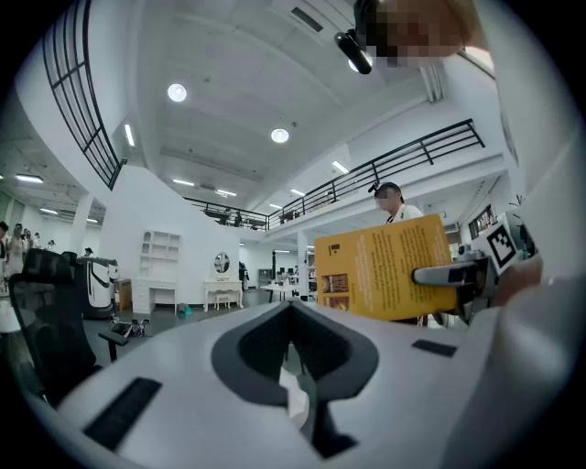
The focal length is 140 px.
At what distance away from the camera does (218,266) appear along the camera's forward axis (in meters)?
3.52

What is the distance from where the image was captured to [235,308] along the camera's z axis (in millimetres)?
3267

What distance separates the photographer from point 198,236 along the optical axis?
129.09 inches

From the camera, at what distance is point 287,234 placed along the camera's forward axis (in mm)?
5063

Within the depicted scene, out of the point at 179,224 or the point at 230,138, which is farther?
the point at 230,138

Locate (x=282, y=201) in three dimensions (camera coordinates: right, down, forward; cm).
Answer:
(-65.3, -222.9, 914.8)

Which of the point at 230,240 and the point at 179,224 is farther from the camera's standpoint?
the point at 230,240

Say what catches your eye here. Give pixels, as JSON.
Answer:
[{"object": "book", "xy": [385, 270]}]

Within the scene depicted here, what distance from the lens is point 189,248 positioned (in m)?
3.08

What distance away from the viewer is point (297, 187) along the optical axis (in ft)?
25.20

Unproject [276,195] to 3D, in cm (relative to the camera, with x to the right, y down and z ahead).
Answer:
(-100.6, -240.9, 841.7)

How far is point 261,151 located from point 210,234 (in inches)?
164.20

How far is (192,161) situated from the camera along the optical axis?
524.3 cm

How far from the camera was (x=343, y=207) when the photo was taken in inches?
131.02

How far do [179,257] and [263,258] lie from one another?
465.7 centimetres

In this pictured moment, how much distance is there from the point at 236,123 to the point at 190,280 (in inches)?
205.69

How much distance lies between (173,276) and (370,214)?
5.17 meters
